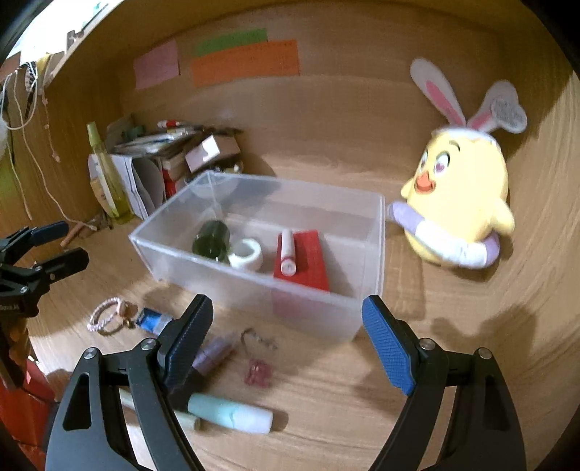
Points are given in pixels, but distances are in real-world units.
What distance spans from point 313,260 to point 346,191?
9.3cm

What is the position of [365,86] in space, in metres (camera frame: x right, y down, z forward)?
(0.116, -0.225, 0.256)

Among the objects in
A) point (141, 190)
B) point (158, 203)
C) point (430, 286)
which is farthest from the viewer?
point (158, 203)

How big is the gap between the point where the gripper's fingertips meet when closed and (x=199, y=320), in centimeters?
5.5

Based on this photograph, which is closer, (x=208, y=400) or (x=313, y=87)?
(x=208, y=400)

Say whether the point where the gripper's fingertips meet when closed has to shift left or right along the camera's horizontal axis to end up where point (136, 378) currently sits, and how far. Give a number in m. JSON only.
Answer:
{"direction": "left", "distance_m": 0.048}

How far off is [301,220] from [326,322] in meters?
0.170

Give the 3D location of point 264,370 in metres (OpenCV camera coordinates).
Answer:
(-0.019, 0.118, 0.177)

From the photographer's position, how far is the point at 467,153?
6.47 inches

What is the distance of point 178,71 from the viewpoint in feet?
1.008

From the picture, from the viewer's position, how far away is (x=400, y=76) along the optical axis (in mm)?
225

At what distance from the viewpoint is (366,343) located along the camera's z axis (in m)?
0.190

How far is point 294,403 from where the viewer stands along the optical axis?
0.152m

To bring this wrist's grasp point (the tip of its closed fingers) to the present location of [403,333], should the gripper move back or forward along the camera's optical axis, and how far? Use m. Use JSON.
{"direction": "back", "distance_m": 0.054}

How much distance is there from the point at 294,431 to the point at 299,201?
0.264 meters

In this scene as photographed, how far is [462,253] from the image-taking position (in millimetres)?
170

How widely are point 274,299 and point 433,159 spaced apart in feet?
0.760

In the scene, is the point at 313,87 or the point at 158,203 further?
the point at 158,203

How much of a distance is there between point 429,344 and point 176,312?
0.800 feet

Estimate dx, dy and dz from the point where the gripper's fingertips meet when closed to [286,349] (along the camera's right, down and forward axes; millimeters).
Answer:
(0, 66, 64)

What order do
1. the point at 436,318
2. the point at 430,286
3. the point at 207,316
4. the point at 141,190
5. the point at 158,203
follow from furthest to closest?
the point at 158,203 > the point at 141,190 > the point at 430,286 > the point at 436,318 > the point at 207,316

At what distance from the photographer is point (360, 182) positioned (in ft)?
1.182

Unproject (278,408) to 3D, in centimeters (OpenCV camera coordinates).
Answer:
(-0.7, 14.1, 14.9)

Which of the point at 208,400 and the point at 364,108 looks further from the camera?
the point at 364,108

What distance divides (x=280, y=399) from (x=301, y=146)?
1.173 feet

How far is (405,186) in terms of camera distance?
0.323 meters

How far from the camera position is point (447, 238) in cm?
18.1
